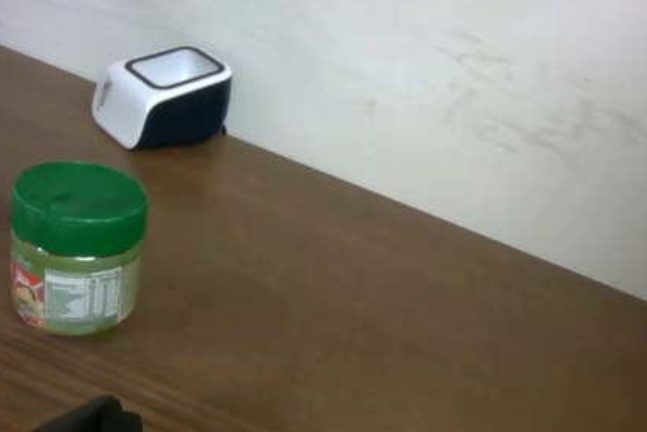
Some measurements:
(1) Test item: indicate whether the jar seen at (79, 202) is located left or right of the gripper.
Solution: left
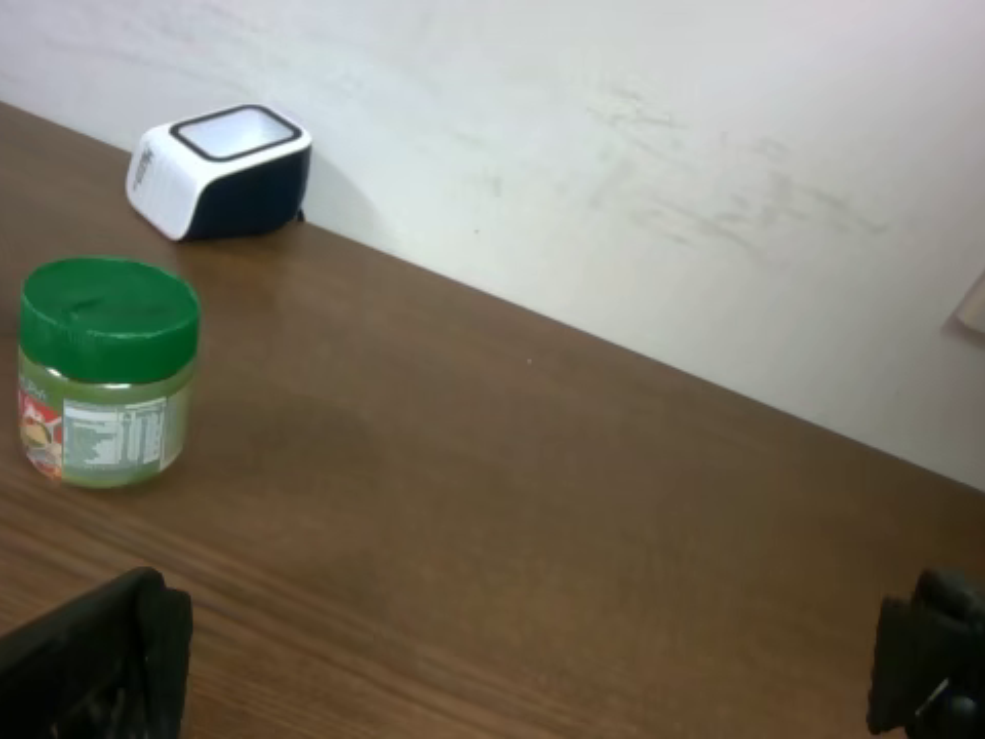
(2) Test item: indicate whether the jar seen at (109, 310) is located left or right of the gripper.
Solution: left
